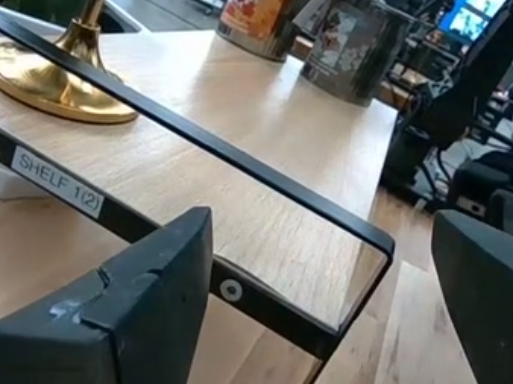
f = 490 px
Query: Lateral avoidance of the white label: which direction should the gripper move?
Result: right
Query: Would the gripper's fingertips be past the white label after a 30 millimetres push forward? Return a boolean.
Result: false
